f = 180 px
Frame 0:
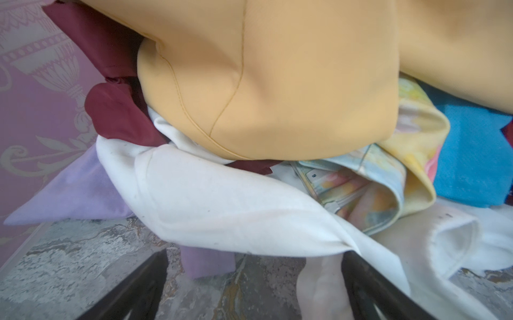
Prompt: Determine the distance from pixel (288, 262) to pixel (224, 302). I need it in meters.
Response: 0.054m or so.

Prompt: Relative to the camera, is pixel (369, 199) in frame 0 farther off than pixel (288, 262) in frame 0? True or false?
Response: false

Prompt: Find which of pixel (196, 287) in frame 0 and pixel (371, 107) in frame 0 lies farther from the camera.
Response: That would be pixel (196, 287) in frame 0.

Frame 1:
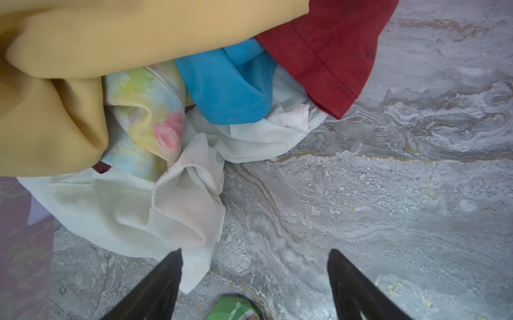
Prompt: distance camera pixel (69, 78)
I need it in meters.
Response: Approximately 0.123m.

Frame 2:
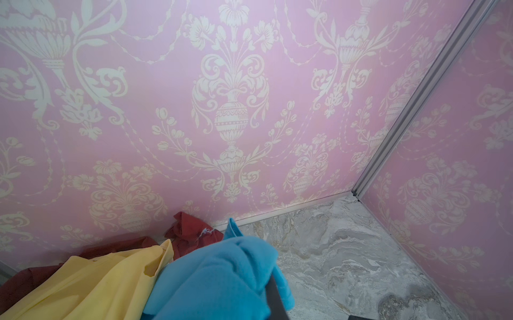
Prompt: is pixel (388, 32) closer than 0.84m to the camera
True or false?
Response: true

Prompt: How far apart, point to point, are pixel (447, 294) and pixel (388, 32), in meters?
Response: Approximately 0.775m.

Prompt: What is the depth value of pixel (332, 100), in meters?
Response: 0.486m.

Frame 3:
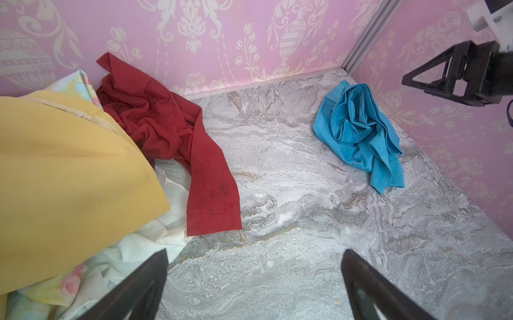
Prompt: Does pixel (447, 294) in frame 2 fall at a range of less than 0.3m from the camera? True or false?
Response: false

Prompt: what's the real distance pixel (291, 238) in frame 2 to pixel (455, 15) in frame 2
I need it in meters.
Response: Roughly 0.728m in a straight line.

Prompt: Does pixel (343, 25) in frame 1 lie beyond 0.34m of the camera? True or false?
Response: false

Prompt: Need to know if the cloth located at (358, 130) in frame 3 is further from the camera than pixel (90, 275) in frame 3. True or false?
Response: true

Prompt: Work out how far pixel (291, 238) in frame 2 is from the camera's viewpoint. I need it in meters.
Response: About 0.636m.

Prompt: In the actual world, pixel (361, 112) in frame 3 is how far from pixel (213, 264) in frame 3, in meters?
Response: Close to 0.459m.

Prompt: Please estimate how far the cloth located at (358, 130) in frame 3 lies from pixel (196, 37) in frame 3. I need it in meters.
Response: Looks like 0.437m.

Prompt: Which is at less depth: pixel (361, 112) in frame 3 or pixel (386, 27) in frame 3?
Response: Pixel (361, 112) in frame 3 is in front.

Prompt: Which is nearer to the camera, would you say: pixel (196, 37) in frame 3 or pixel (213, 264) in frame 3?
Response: pixel (213, 264) in frame 3

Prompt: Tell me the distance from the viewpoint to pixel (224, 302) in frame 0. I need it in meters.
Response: 0.130m.

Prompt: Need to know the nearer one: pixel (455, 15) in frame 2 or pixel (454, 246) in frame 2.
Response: Pixel (455, 15) in frame 2 sits closer.

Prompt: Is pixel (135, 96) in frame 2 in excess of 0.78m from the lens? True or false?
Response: false

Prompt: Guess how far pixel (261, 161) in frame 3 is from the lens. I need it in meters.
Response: It's about 0.412m away.

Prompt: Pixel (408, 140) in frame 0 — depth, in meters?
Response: Estimated at 0.100m.

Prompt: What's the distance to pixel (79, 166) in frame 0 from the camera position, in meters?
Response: Somewhere near 0.188m.

